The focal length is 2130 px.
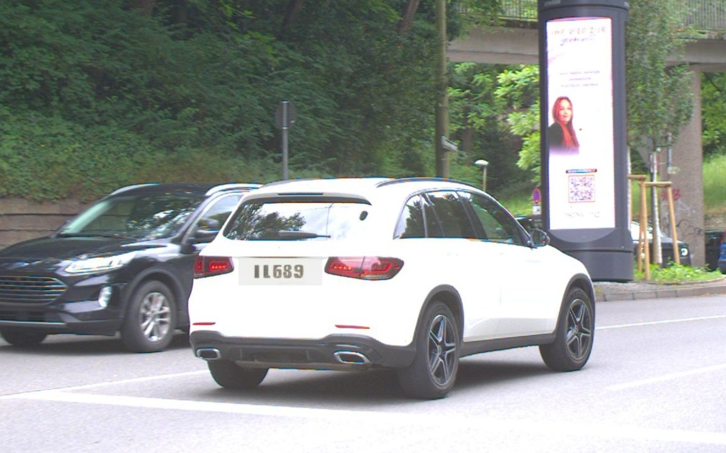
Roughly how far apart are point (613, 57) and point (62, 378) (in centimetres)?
1751

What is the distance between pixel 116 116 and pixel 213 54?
2.58 meters

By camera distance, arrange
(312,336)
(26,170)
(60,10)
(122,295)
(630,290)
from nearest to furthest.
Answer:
(312,336) → (122,295) → (26,170) → (60,10) → (630,290)

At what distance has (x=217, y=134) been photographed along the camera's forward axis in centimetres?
3093

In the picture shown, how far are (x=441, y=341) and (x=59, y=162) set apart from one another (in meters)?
13.1

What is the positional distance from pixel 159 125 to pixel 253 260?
49.4ft

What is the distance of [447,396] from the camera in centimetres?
1608

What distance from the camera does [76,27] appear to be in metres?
28.9

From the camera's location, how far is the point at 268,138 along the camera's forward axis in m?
32.1

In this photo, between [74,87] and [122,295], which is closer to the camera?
[122,295]

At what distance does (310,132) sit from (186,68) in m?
3.07

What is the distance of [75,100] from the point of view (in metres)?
28.8

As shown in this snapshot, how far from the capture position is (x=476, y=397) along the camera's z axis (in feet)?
52.6

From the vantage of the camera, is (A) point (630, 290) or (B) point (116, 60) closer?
(B) point (116, 60)

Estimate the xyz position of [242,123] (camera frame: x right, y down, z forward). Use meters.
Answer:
(-1.75, -1.48, 30.95)

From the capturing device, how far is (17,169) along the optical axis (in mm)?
26914

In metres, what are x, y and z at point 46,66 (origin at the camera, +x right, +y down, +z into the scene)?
(-4.24, -2.14, 28.46)

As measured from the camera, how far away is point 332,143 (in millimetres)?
33942

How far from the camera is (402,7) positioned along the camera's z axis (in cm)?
4373

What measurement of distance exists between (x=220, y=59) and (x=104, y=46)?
2905 mm

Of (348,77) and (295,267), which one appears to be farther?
(348,77)

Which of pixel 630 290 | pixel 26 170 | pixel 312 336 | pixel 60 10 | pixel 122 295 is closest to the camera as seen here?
pixel 312 336

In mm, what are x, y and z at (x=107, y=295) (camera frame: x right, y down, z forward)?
(-2433, 650, 20290)
